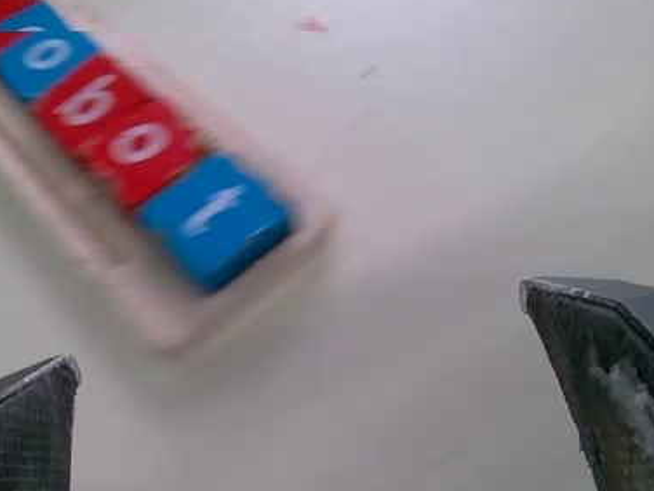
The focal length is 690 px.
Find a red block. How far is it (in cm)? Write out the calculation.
Pixel: (146, 147)
Edges: (105, 182), (180, 121)
Size in the image = √((180 − 105)² + (182 − 121)²) = 97 px
Actual size ≈ 2.7 cm
Depth = focal length × actual size / size in the image = 690 × 2.7 / 97 = 19.2 cm
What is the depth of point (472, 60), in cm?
19.8
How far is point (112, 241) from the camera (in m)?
0.19
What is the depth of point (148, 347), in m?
0.17
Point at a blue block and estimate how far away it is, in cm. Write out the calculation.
Pixel: (216, 220)
Edges: (174, 256), (262, 179)
Size in the image = √((262 − 174)² + (256 − 179)²) = 117 px
Actual size ≈ 3.0 cm
Depth = focal length × actual size / size in the image = 690 × 3.0 / 117 = 17.7 cm
